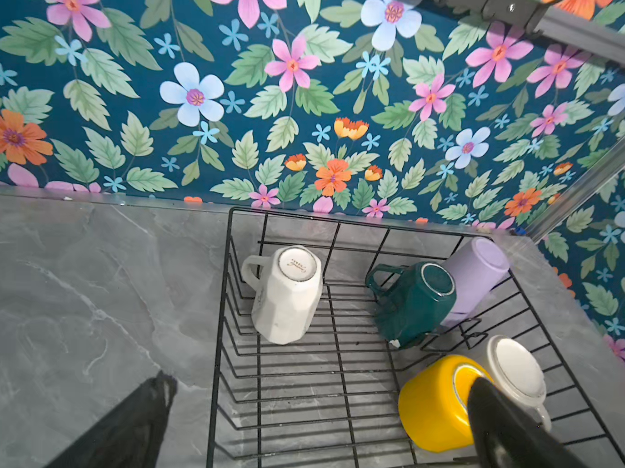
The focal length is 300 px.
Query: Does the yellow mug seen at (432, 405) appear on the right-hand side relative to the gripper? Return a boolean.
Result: True
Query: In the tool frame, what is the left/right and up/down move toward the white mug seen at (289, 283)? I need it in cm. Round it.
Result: The sideways and vertical offset from the gripper's axis to the white mug seen at (289, 283) is 3 cm to the left and 12 cm down.
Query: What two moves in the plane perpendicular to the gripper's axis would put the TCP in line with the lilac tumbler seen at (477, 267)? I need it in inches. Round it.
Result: The sideways and vertical offset from the gripper's axis to the lilac tumbler seen at (477, 267) is 9 in to the right and 6 in down.
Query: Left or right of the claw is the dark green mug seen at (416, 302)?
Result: Hmm, right.
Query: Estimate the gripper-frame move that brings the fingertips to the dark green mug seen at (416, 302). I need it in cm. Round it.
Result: Move the gripper 13 cm to the right, 17 cm down and 24 cm forward.
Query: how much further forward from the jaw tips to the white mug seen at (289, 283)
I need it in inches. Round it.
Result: 8 in ahead.
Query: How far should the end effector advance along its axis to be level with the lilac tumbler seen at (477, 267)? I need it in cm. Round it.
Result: Approx. 29 cm.
